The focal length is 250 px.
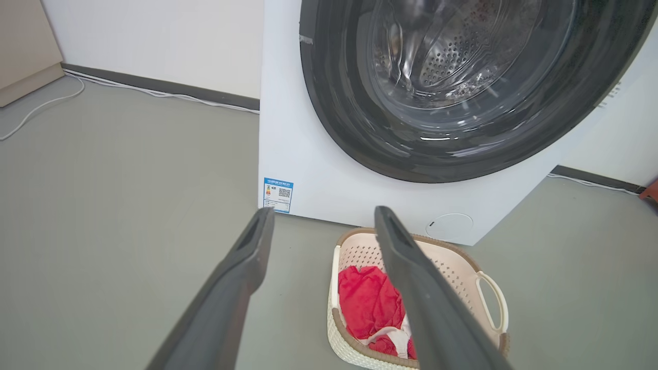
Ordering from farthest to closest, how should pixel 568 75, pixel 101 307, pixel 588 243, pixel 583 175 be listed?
pixel 583 175 → pixel 588 243 → pixel 101 307 → pixel 568 75

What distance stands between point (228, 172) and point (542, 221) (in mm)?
1082

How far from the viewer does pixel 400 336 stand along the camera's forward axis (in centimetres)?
42.6

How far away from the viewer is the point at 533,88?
1.374 feet

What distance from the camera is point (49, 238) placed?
1.741 ft

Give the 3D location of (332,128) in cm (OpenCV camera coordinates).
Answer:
(1.3, -9.1, 47.8)

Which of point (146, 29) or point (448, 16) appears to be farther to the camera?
point (146, 29)

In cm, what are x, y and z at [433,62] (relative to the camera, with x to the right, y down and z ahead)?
(19.1, -20.2, 44.4)

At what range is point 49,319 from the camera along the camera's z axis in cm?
42.5

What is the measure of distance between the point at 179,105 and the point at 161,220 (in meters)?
0.578

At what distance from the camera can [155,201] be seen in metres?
0.657

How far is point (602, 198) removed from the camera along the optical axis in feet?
3.475

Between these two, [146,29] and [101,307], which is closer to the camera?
[101,307]

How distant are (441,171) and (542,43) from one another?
0.264 metres

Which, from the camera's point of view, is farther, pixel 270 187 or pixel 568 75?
pixel 270 187

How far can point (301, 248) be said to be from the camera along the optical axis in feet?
2.054

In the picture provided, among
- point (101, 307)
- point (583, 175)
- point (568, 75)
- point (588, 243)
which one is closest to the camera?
point (568, 75)

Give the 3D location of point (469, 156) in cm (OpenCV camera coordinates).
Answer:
(28.1, -4.0, 49.2)

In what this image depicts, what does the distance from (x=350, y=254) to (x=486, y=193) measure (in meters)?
0.340

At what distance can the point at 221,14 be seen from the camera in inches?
34.96

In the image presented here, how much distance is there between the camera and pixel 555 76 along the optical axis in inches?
15.63

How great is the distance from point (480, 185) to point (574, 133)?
189mm

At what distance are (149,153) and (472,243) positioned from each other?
986mm
